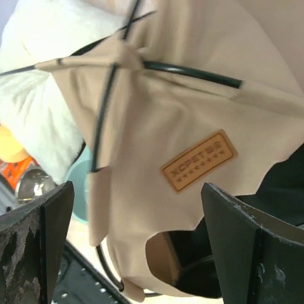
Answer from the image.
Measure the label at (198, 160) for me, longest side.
It's about 6.6 centimeters long.
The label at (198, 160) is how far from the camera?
I'd estimate 22.9 centimeters.
